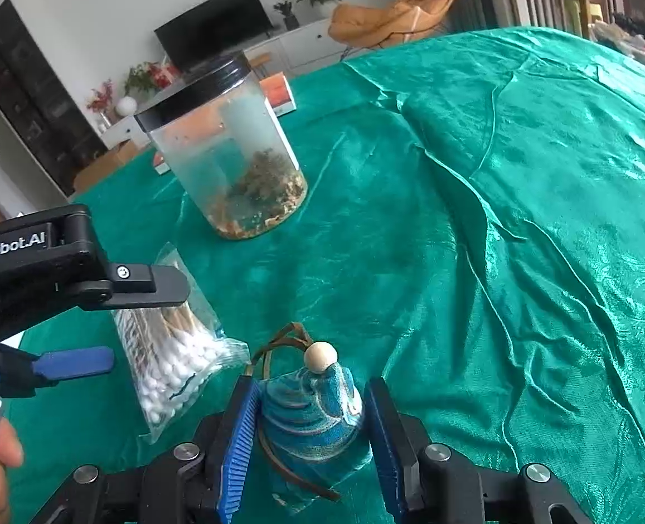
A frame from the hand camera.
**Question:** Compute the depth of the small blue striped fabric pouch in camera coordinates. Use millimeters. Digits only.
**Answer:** 91

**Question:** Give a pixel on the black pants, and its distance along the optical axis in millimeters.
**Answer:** No black pants in view.

